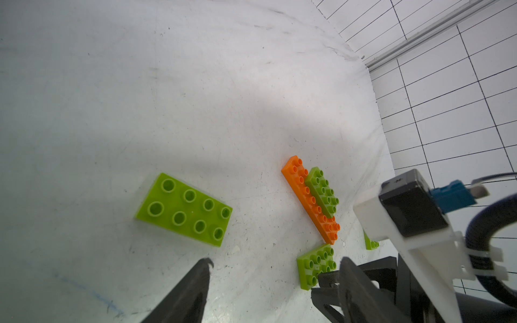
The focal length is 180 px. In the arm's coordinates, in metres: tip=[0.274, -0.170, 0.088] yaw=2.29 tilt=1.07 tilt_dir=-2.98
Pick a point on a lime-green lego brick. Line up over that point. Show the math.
Lime-green lego brick: at (176, 207)
Going straight down, the gripper lands at: (202, 254)
Error right in the picture ≈ -0.028 m
Error up in the picture ≈ 0.031 m
Picture right, in the arm's axes = (cos(yaw), sin(yaw)) = (cos(2.29), sin(2.29)) = (-0.659, 0.752)
Picture up, in the arm's axes = (-sin(yaw), cos(yaw)) = (-0.752, -0.659)
Move = error right × picture right + error up × picture up = -0.028 × (-0.659, 0.752) + 0.031 × (-0.752, -0.659) = (-0.005, -0.041) m
New position = tip + move = (0.274, -0.170) + (-0.005, -0.041) = (0.269, -0.211) m
Length of the move = √((-0.005)² + (-0.041)²) = 0.041 m
Lined up already (within 0.02 m)? 0.041 ≥ 0.02, so no
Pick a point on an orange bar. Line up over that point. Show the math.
Orange bar: at (295, 173)
Going straight down, the gripper lands at: (202, 254)
Error right in the picture ≈ 0.108 m
Error up in the picture ≈ 0.084 m
Picture right, in the arm's axes = (cos(yaw), sin(yaw)) = (cos(2.29), sin(2.29)) = (-0.659, 0.752)
Picture up, in the arm's axes = (-sin(yaw), cos(yaw)) = (-0.752, -0.659)
Move = error right × picture right + error up × picture up = 0.108 × (-0.659, 0.752) + 0.084 × (-0.752, -0.659) = (-0.134, 0.026) m
New position = tip + move = (0.274, -0.170) + (-0.134, 0.026) = (0.140, -0.144) m
Length of the move = √((-0.134)² + 0.026²) = 0.136 m
Lined up already (within 0.02 m)? 0.136 ≥ 0.02, so no
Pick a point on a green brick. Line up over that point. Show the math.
Green brick: at (316, 183)
Going straight down, the gripper lands at: (202, 254)
Error right in the picture ≈ 0.136 m
Error up in the picture ≈ 0.074 m
Picture right, in the arm's axes = (cos(yaw), sin(yaw)) = (cos(2.29), sin(2.29)) = (-0.659, 0.752)
Picture up, in the arm's axes = (-sin(yaw), cos(yaw)) = (-0.752, -0.659)
Move = error right × picture right + error up × picture up = 0.136 × (-0.659, 0.752) + 0.074 × (-0.752, -0.659) = (-0.145, 0.054) m
New position = tip + move = (0.274, -0.170) + (-0.145, 0.054) = (0.129, -0.116) m
Length of the move = √((-0.145)² + 0.054²) = 0.155 m
Lined up already (within 0.02 m)? 0.155 ≥ 0.02, so no
